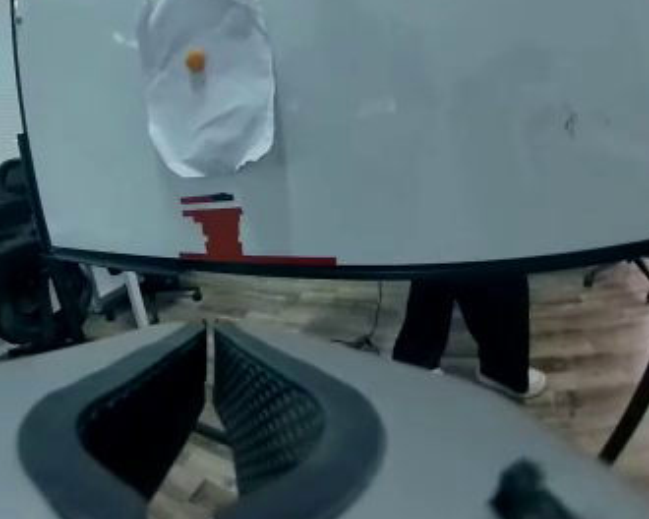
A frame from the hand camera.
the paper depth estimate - 12.3in
